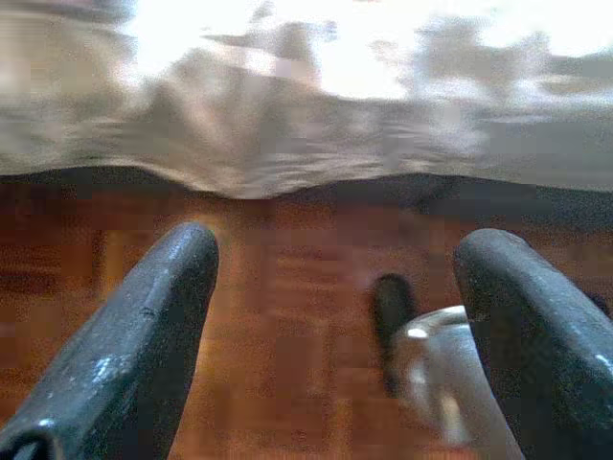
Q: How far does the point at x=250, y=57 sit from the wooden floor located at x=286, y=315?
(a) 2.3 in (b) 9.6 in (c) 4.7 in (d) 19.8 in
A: (d) 19.8 in
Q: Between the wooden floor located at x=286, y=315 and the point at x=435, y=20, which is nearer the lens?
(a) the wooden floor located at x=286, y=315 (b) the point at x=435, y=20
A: (b) the point at x=435, y=20
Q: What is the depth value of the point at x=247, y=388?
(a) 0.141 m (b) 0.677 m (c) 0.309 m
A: (b) 0.677 m
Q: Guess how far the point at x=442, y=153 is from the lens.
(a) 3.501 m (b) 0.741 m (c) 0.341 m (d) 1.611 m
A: (c) 0.341 m
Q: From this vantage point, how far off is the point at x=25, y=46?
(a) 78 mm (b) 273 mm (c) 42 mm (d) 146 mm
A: (b) 273 mm
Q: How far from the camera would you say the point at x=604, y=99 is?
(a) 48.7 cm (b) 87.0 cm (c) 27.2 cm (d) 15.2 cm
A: (c) 27.2 cm
